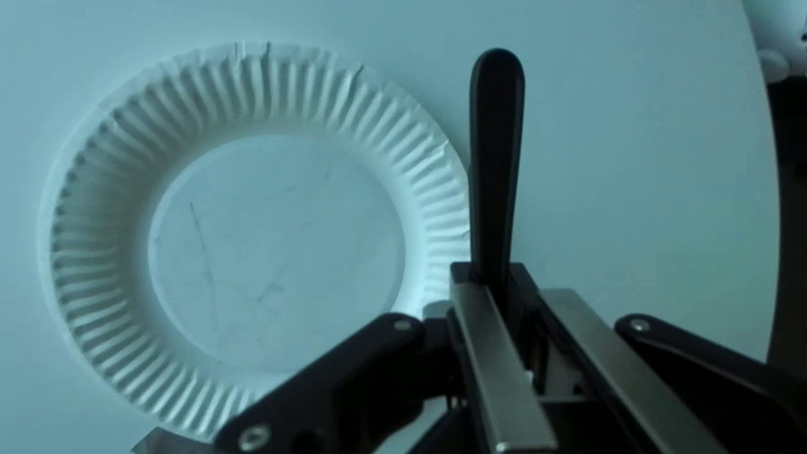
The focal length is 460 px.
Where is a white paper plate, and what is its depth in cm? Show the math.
Position in the image: (253, 221)
Opposite edges: (59, 323), (423, 111)
Size in the image = sqrt((423 - 59)**2 + (323 - 111)**2) = 421 px
Real size ~ 21.3 cm
Depth = focal length * real size / size in the image = 460 * 21.3 / 421 = 23.3 cm
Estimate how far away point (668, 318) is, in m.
0.331
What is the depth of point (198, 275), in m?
0.253
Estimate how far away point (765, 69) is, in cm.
32.6
